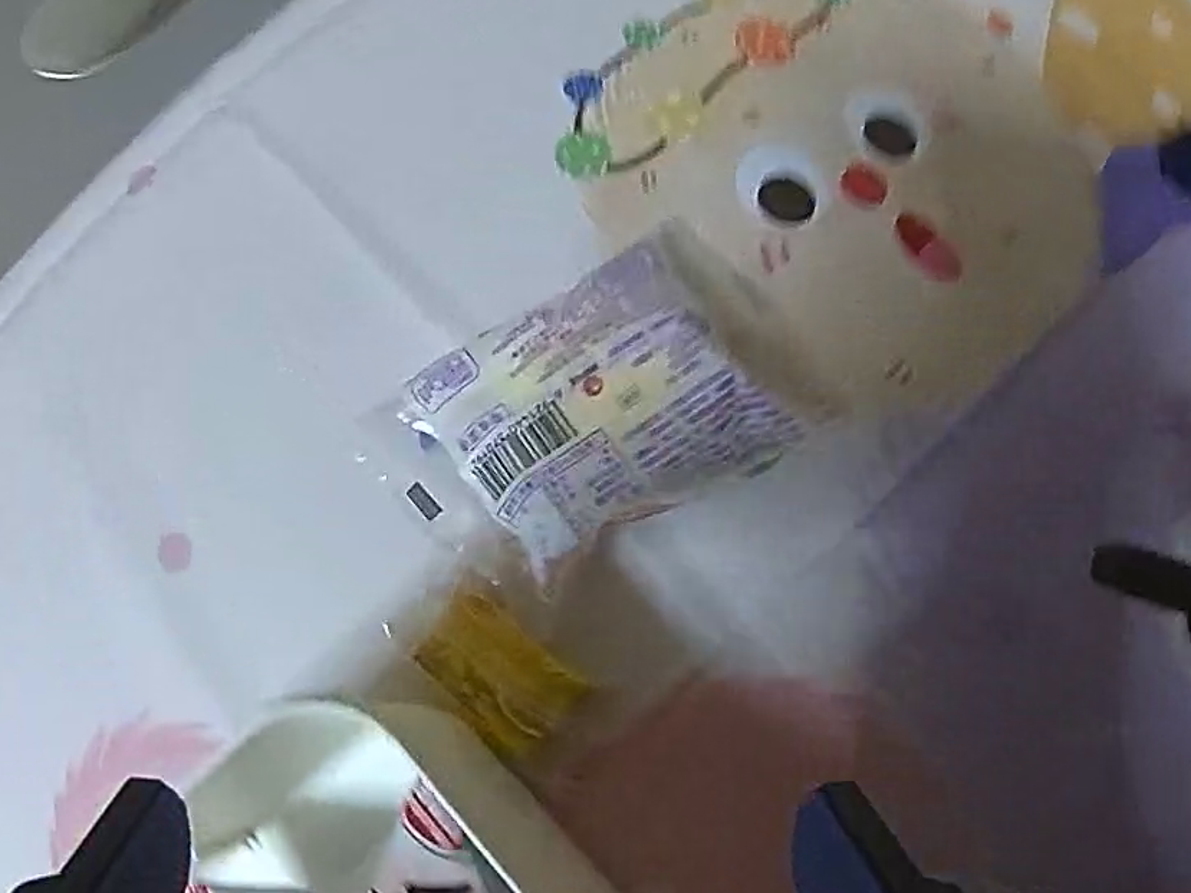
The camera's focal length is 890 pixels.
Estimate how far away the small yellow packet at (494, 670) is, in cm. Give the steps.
Actual size ~ 4.4 cm
Edges: (439, 616), (557, 733)
Size in pixels = sqrt((557 - 439)**2 + (733 - 616)**2) = 166 px
Distance from the camera = focal length * actual size / size in pixels = 890 * 4.4 / 166 = 23.6 cm
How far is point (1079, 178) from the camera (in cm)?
22.4
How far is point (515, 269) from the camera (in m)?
0.254
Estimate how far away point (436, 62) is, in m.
0.264
